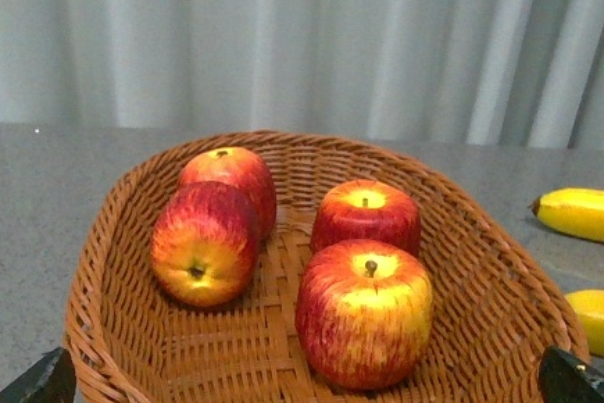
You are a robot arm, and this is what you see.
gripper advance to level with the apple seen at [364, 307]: 4.9 inches
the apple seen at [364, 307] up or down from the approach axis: down
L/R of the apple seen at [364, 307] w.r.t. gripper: right
